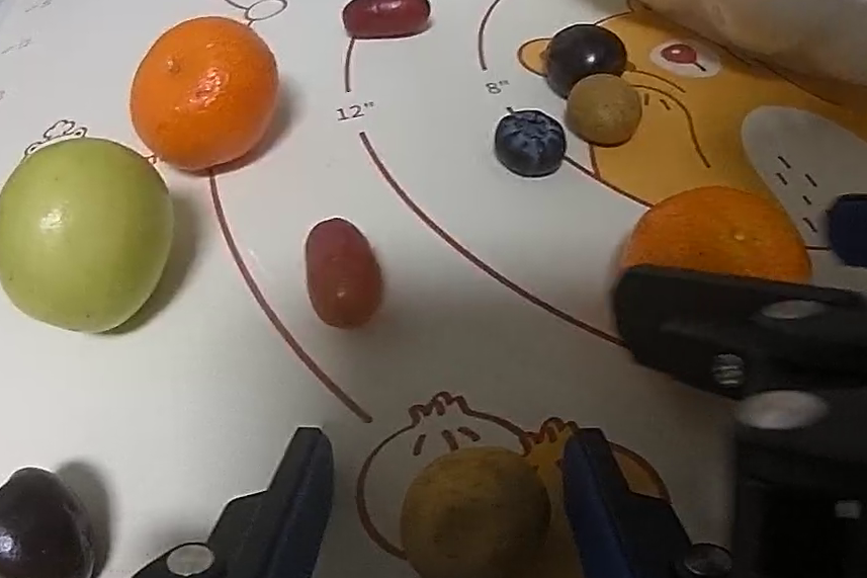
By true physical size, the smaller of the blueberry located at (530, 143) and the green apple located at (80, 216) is the blueberry.
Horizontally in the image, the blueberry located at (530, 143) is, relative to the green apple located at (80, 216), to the right.
